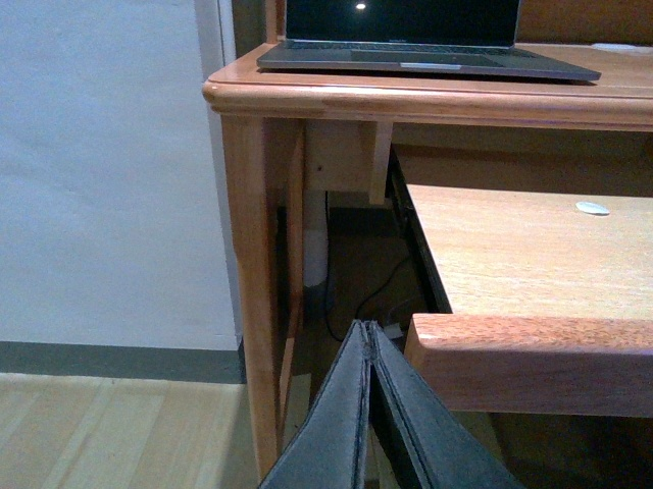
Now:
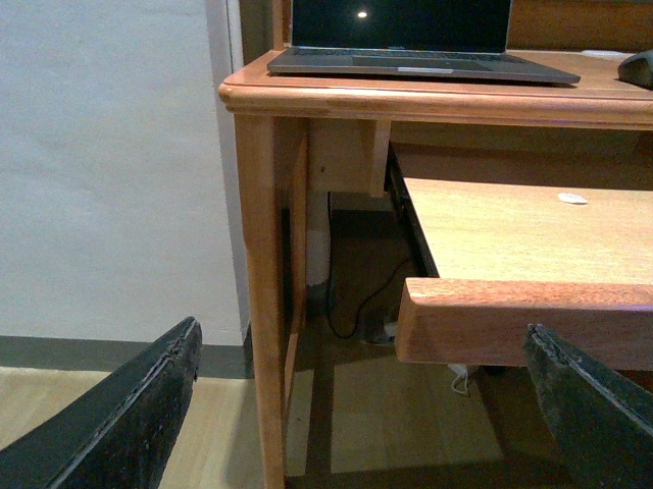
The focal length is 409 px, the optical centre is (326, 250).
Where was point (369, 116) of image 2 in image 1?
[369, 117]
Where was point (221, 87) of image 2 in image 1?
[206, 85]
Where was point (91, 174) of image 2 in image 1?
[76, 174]
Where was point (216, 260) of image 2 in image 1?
[209, 263]
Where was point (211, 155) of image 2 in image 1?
[202, 154]
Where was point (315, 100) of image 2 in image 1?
[310, 99]
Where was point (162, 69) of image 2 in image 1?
[149, 64]
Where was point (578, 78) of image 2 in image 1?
[598, 75]
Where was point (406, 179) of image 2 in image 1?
[410, 187]
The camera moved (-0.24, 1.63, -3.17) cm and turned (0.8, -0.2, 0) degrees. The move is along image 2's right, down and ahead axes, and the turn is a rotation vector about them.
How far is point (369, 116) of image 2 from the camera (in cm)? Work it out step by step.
In image 1: (369, 117)
Lens distortion: small
With the camera's turn undone = (369, 117) rotated by (-0.8, 0.2, 0) degrees = (370, 123)
Shift in y = 123 − 116 = 7 px, too small to triangulate
Depth by eye ≈ 34.6 cm
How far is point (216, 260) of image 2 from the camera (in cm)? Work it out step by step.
In image 1: (209, 263)
Lens distortion: small
With the camera's turn undone = (209, 263) rotated by (-0.8, 0.2, 0) degrees = (210, 269)
Shift in y = 269 − 260 = 9 px, too small to triangulate
Depth by eye ≈ 79.4 cm
